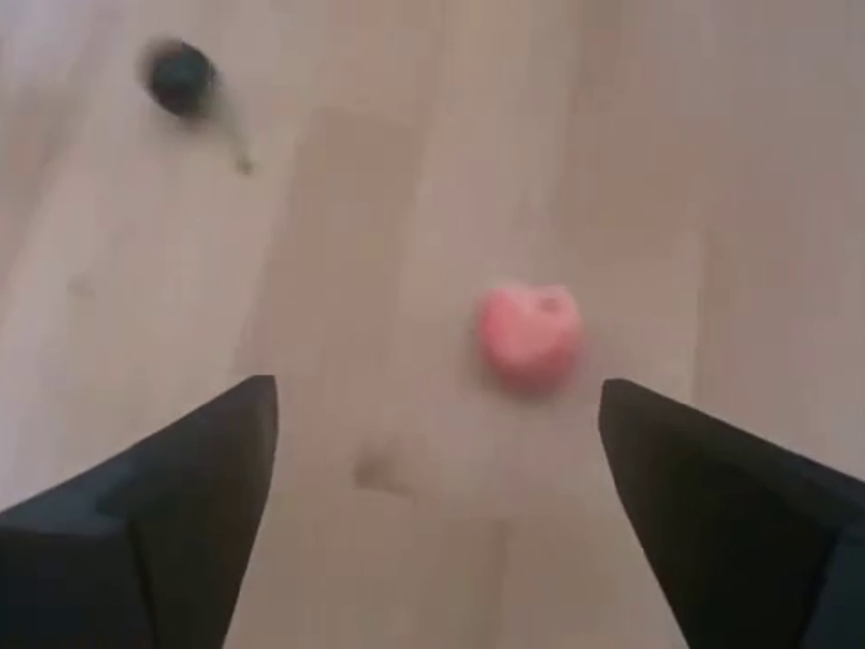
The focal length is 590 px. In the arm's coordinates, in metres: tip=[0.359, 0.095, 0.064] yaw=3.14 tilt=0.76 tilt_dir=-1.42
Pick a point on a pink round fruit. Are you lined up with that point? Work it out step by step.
Pink round fruit: at (530, 330)
Where the gripper would land if lowered vertically: (451, 471)
Offset right in the image ≈ 0.023 m
Offset up in the image ≈ 0.032 m
Image right, in the arm's axes = (cos(yaw), sin(yaw)) = (cos(3.14), sin(3.14)) = (-1.000, 0.002)
Image up, in the arm's axes = (-sin(yaw), cos(yaw)) = (-0.002, -1.000)
Move = offset right × image right + offset up × image up = 0.023 × (-1.000, 0.002) + 0.032 × (-0.002, -1.000) = (-0.023, -0.032) m
Target = tip + move = (0.359, 0.095) + (-0.023, -0.032) = (0.336, 0.063) m
Distance to move = √((-0.023)² + (-0.032)²) = 0.039 m
Lined up (within 0.02 m)? 0.039 ≥ 0.02, so no
